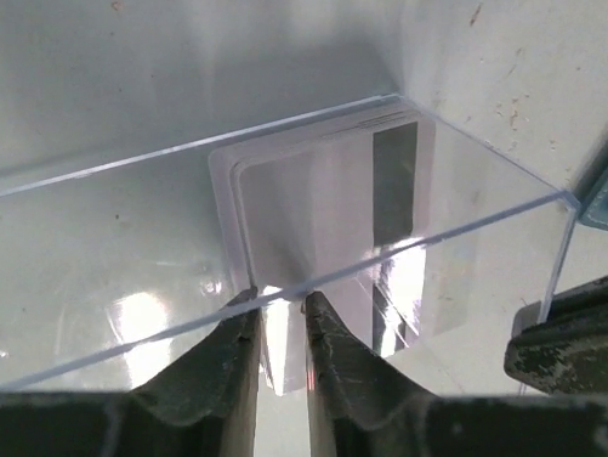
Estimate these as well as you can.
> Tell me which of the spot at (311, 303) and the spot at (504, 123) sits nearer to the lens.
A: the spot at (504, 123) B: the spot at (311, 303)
B
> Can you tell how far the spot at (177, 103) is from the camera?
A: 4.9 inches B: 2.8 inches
A
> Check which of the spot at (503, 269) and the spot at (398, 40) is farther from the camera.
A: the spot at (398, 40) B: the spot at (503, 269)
B
